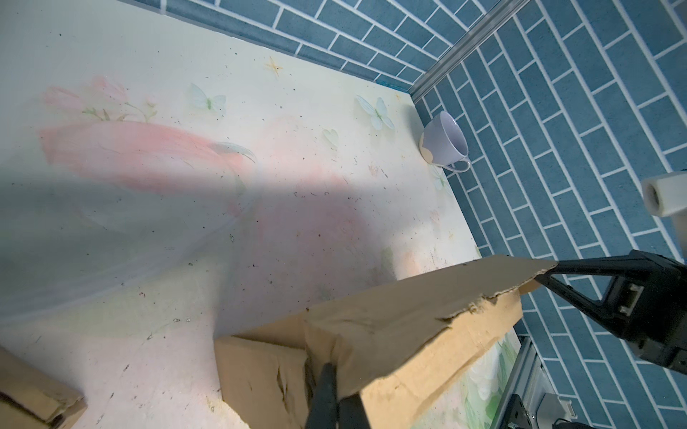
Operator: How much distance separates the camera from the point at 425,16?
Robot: Its depth is about 51.2 cm.
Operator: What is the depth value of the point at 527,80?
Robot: Somewhere near 56.9 cm.
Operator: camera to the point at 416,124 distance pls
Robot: Depth: 66.3 cm.
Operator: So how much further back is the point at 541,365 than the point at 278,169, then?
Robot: The point at 541,365 is 31.8 cm farther back.
